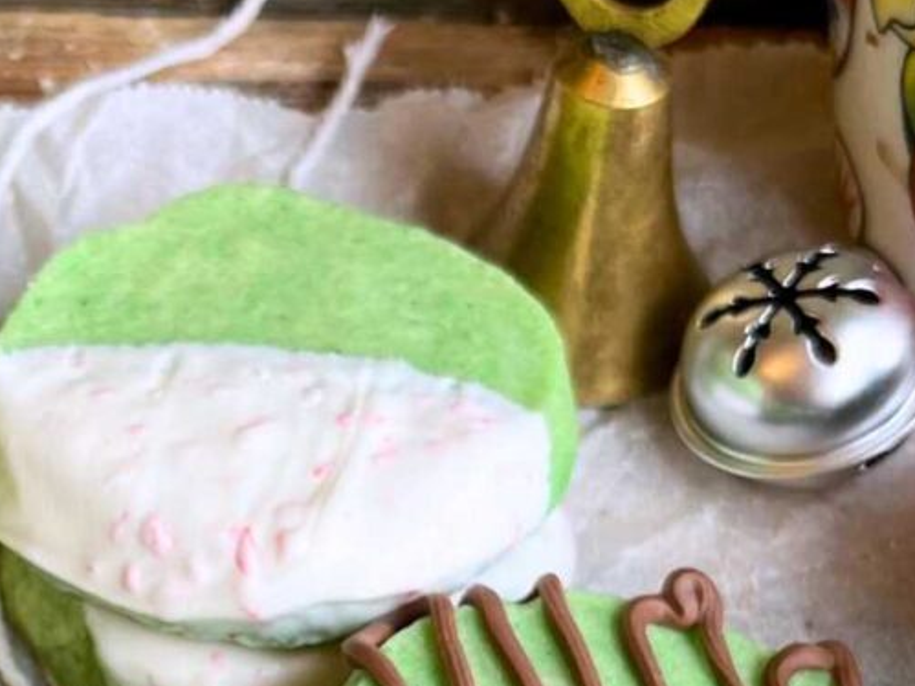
1. From where this photo was taken, how far away is the brass bell at pixel (x=609, y=156)? (in cm) Leave out the unit.
33.1
2. How much distance separates the camera from the green cookie at pixel (x=303, y=298)? (in cm) Leave out the unit.
32.0
3. Judging from the image, how far is the silver jingle bell at pixel (x=807, y=367) from the green cookie at pixel (x=303, y=298)? (in cm) Leave out the unit.
5.6
